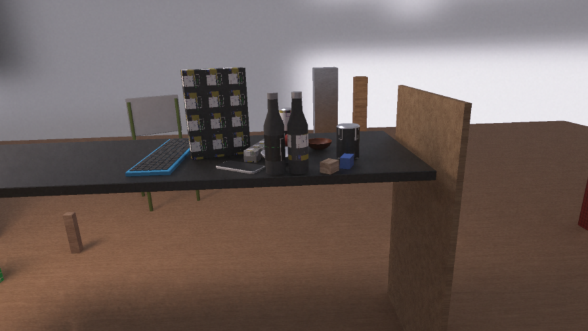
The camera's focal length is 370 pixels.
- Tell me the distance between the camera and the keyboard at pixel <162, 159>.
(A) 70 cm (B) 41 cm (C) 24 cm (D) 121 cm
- D
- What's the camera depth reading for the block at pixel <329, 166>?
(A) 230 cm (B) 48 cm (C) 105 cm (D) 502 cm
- C
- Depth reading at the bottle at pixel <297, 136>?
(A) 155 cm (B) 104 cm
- B
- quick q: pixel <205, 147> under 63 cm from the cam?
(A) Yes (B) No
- B
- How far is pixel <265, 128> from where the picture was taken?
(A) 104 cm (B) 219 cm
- A
